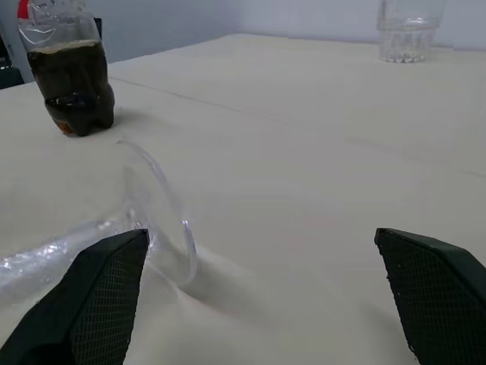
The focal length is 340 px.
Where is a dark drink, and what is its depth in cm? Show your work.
Position in the image: (70, 85)
Opposite edges: (32, 71), (106, 57)
Size in pixels = sqrt((106 - 32)^2 + (71 - 57)^2) = 75 px
Real size ≈ 6.4 cm
Depth = focal length * real size / size in pixels = 340 * 6.4 / 75 = 29.0 cm
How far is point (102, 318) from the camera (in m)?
0.067
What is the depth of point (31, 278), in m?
0.171
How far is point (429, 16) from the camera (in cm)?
41.7
